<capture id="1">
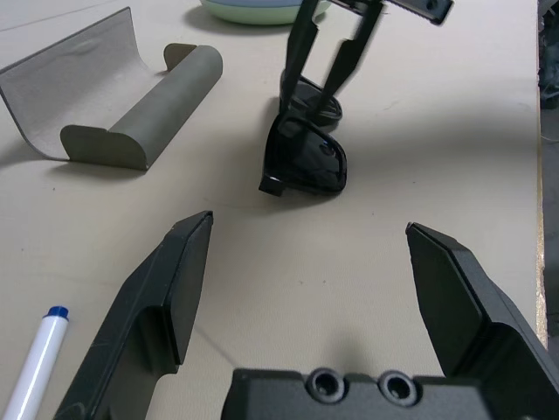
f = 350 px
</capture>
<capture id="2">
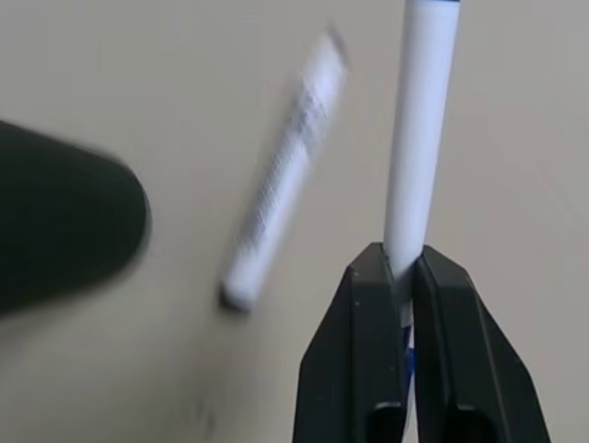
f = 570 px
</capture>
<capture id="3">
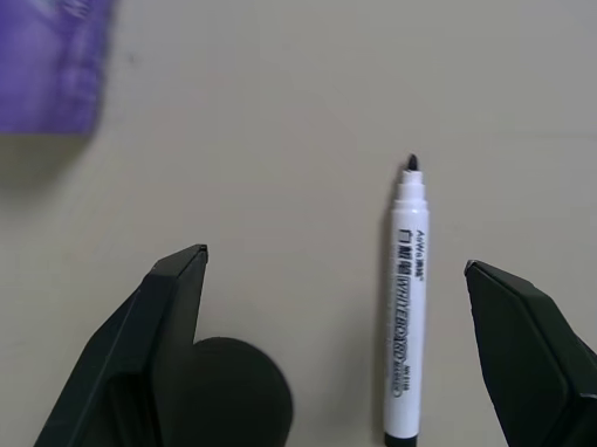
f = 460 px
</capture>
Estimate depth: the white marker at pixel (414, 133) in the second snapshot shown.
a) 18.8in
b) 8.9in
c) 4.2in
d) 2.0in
c
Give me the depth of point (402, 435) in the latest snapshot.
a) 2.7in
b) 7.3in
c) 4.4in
b
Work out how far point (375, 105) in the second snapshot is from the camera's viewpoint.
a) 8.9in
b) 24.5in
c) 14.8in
a
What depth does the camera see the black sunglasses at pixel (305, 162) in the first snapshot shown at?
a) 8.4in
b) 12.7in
a
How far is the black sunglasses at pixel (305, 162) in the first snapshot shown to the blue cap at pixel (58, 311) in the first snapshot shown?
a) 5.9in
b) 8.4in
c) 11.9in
a
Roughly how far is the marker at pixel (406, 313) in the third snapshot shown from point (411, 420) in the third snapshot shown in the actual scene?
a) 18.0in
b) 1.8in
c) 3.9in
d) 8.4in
b
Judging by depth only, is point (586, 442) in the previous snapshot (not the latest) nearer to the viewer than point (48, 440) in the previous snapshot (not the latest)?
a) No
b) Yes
b
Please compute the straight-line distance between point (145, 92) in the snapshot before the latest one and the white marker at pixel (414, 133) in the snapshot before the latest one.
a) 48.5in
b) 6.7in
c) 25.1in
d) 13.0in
b
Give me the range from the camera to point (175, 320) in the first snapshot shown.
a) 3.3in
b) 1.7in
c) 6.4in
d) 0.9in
a
